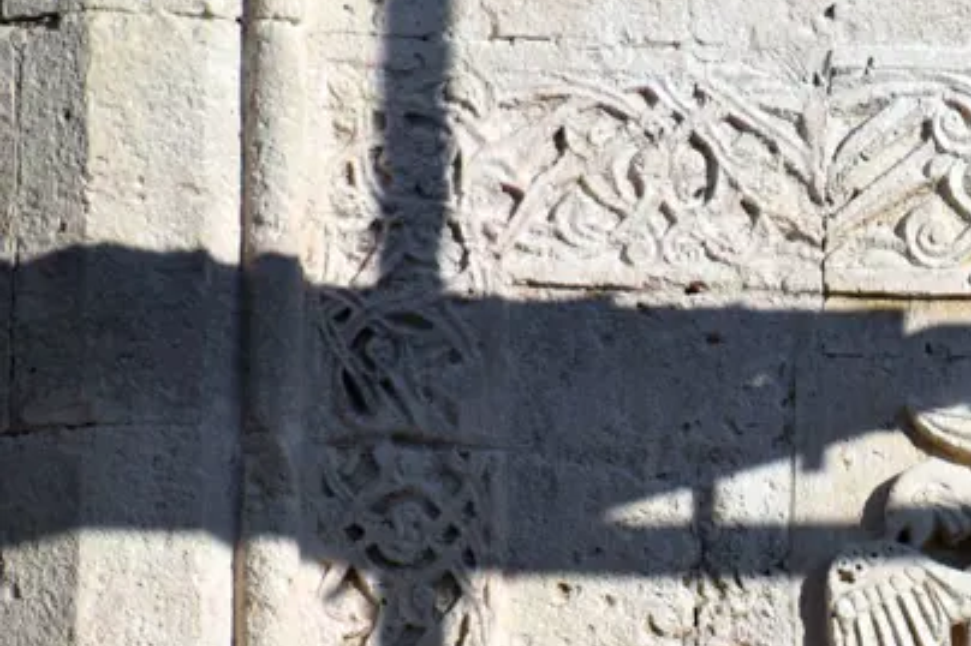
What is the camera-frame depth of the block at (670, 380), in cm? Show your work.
Edge pixels: (510, 376), (793, 389)
Real span across the view ≈ 23.6 cm
Span in pixels = √((793 - 510)² + (389 - 376)²) = 283 px
Focal length ≈ 13120 px
Distance = focal length · real span / span in pixels = 13120 · 23.6 / 283 = 1094.1 cm
